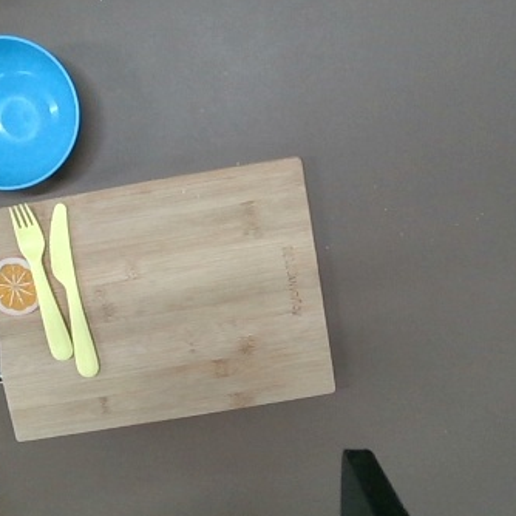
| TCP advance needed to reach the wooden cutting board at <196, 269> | 42.0 centimetres. |
